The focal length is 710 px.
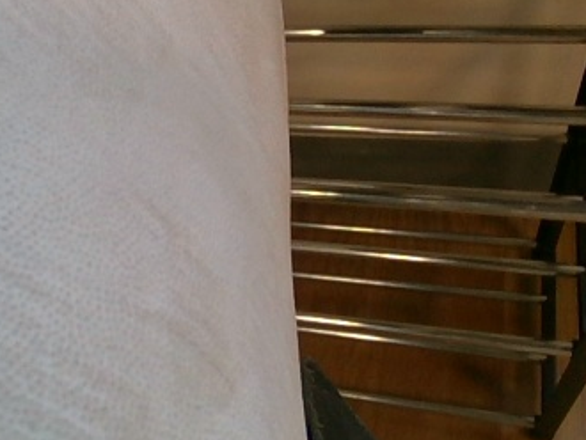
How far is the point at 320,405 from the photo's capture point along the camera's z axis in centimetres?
7.9

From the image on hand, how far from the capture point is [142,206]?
0.207ft

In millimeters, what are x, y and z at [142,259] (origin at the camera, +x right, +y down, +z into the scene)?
(-13, 4, 62)

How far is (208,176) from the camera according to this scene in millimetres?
70

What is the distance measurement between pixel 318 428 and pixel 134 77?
0.135 feet

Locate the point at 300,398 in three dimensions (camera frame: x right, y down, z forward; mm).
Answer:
(1, 20, 78)

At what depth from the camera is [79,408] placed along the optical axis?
0.182 feet

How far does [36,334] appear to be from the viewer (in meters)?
0.055

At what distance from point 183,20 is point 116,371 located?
0.038m

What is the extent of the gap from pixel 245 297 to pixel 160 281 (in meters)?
0.012

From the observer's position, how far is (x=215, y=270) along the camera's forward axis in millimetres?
68

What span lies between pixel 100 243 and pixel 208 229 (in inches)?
0.48

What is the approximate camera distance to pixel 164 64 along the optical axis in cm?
7.0

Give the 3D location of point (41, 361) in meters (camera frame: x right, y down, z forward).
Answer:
(-0.020, 0.011, 0.055)

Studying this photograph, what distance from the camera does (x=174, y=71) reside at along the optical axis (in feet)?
0.232

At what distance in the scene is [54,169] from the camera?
5.9 centimetres
